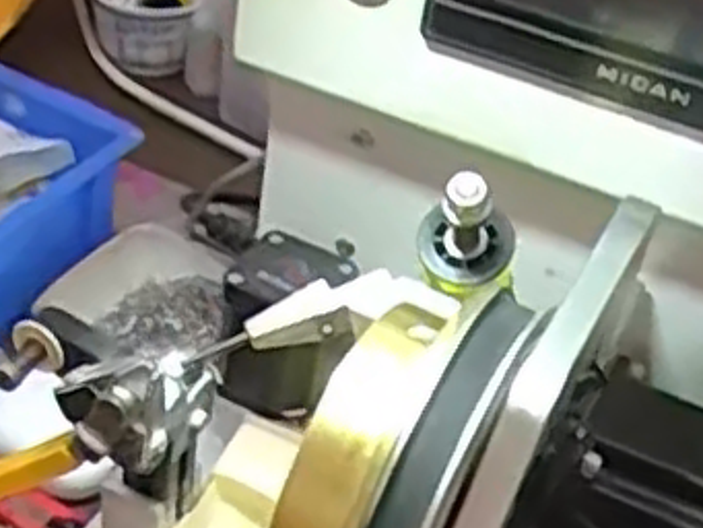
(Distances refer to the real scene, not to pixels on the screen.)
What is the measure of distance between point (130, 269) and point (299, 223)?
15.6 cm

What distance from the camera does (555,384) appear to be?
31.3 centimetres

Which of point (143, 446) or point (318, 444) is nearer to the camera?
point (318, 444)

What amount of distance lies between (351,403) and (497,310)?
46 mm

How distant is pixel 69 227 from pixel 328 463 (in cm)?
31.4

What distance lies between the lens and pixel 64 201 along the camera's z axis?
22.99 inches

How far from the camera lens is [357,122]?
470 millimetres

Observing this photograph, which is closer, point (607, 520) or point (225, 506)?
point (607, 520)

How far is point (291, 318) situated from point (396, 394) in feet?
0.19

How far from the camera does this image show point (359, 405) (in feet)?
1.07

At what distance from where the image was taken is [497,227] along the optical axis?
1.199 ft

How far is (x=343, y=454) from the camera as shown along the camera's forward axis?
12.41 inches

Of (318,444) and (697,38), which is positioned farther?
(697,38)

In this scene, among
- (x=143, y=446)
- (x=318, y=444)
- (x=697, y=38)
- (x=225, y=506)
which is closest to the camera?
(x=318, y=444)

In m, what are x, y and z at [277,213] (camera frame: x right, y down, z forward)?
(-0.030, -0.020, 0.512)

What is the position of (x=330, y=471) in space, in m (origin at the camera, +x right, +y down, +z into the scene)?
(-0.005, 0.052, 0.317)

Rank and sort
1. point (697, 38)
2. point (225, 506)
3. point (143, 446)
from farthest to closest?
point (225, 506) → point (697, 38) → point (143, 446)

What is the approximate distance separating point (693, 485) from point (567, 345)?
0.12 metres

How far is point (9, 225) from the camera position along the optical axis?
0.55m

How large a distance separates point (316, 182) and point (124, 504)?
144mm

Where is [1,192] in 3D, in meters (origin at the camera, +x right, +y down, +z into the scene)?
(-0.183, -0.037, 0.646)

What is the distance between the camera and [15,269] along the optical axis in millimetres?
571

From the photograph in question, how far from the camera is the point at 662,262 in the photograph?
445 millimetres
